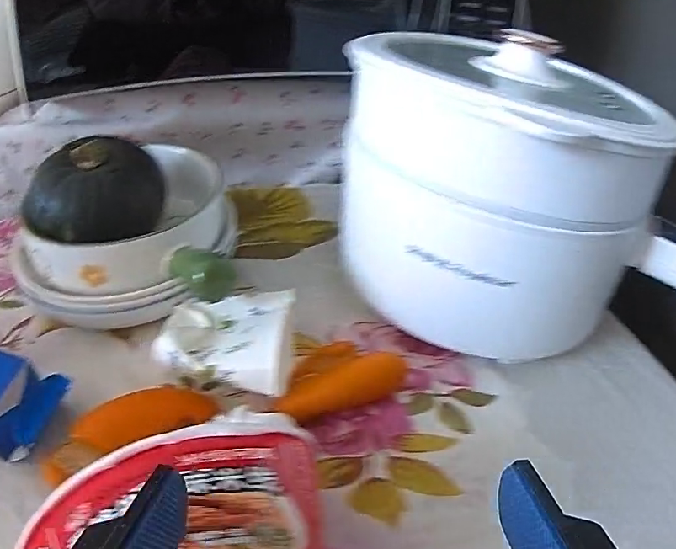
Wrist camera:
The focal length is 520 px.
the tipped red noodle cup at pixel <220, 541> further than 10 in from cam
no
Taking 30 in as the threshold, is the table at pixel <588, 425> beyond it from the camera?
no
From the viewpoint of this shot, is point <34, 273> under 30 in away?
yes
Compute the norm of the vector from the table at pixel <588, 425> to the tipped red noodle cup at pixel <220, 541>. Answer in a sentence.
A straight line from the table at pixel <588, 425> to the tipped red noodle cup at pixel <220, 541> would be 9.9 in long.
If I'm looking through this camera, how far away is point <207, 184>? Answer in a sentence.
Point <207, 184> has a depth from the camera of 14.6 in.
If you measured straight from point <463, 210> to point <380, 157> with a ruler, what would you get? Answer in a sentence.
The Euclidean distance from point <463, 210> to point <380, 157> measures 2.4 in.
